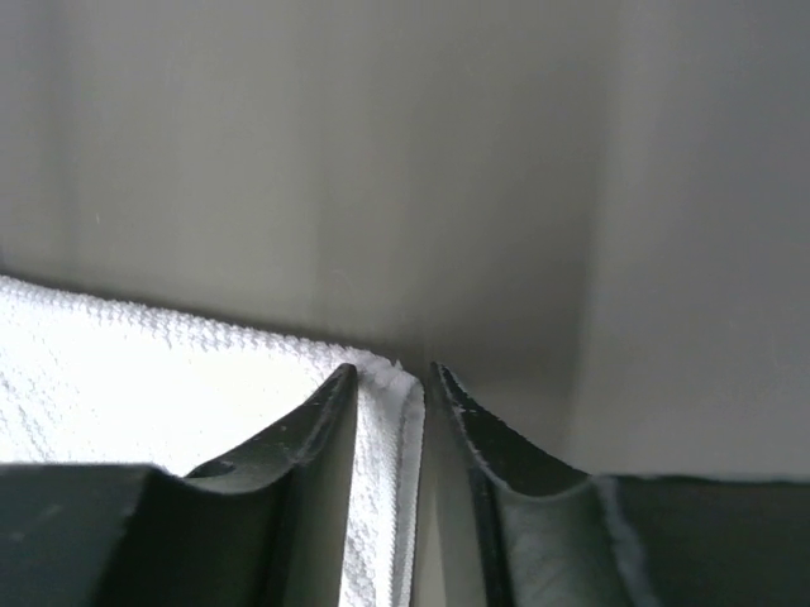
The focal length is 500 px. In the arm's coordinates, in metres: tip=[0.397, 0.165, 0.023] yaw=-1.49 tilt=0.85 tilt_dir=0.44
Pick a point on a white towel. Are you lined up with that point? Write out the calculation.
White towel: pixel (108, 380)
Where the gripper would land, going straight down: (395, 373)
Offset right in the image: about -0.125 m
Offset up in the image: about -0.014 m
Image right, in the arm's axes = (cos(yaw), sin(yaw)) = (cos(-1.49), sin(-1.49)) = (0.081, -0.997)
Image up, in the arm's axes = (-sin(yaw), cos(yaw)) = (0.997, 0.081)
Move = offset right * image right + offset up * image up = -0.125 * (0.081, -0.997) + (-0.014) * (0.997, 0.081) = (-0.024, 0.123) m
Target = tip + move = (0.397, 0.165) + (-0.024, 0.123) = (0.373, 0.288) m
Length of the move = sqrt((-0.024)^2 + 0.123^2) = 0.125 m
Lined up (within 0.02 m)? 0.125 >= 0.02, so no
